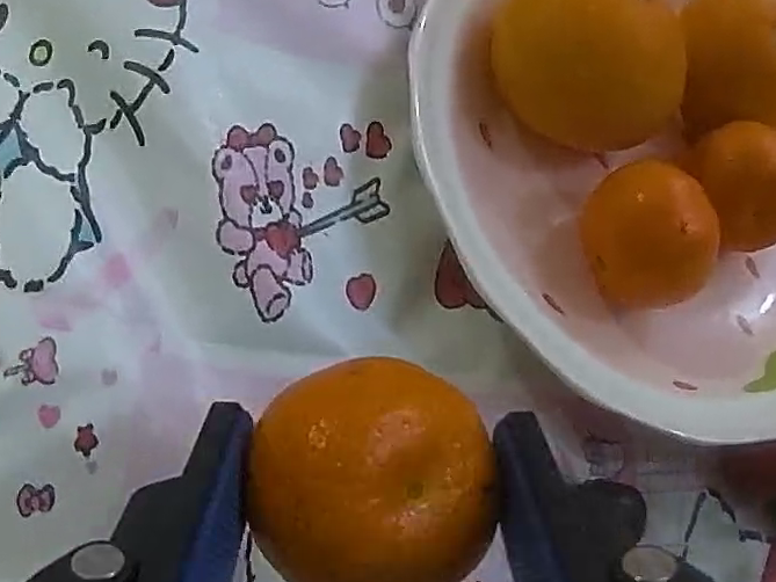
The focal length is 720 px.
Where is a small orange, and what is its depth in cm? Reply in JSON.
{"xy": [368, 495], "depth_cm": 9.9}
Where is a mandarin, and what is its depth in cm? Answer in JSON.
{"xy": [645, 223], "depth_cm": 18.9}
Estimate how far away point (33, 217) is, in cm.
16.6
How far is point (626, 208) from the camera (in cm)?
19.1
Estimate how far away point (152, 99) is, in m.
0.185
